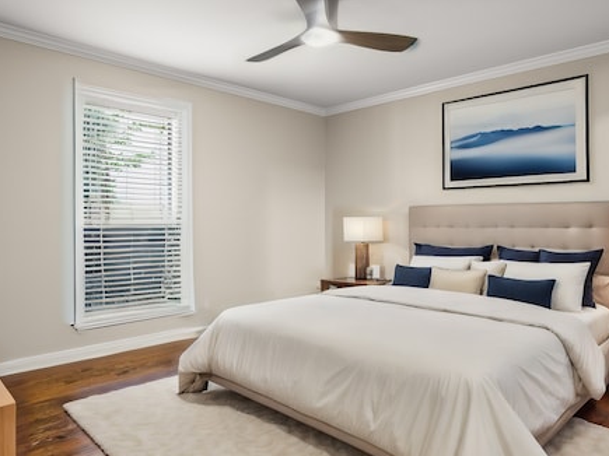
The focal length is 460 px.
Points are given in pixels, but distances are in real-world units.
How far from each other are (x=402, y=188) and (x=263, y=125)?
1685 mm

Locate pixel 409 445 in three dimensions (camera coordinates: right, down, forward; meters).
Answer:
(0.43, 0.91, 1.98)

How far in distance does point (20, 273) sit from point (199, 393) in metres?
1.68

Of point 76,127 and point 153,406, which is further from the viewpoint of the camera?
point 76,127

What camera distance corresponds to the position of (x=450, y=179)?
4848 mm

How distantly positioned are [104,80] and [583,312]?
4110 mm

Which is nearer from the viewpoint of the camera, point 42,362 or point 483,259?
point 42,362

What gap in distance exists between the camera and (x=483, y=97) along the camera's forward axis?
4630mm

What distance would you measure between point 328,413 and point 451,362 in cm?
65

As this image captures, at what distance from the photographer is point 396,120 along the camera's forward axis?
524 centimetres

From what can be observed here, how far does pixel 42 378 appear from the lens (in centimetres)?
326

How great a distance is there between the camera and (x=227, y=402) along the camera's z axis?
295 cm

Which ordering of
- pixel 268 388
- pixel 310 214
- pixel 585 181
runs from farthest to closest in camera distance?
pixel 310 214
pixel 585 181
pixel 268 388

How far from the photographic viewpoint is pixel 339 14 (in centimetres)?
330

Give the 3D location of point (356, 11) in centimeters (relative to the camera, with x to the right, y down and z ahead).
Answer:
(35, -149, 325)

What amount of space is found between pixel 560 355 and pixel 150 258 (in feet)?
10.7

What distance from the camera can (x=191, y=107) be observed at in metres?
4.49

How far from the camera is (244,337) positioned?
2.81m

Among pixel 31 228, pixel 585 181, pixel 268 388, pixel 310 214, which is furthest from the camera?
pixel 310 214

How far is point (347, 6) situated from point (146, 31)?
150 cm

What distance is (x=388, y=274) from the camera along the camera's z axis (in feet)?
17.4

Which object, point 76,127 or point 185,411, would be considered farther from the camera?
point 76,127

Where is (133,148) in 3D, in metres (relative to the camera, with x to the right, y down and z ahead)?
(-1.55, -0.71, 4.07)
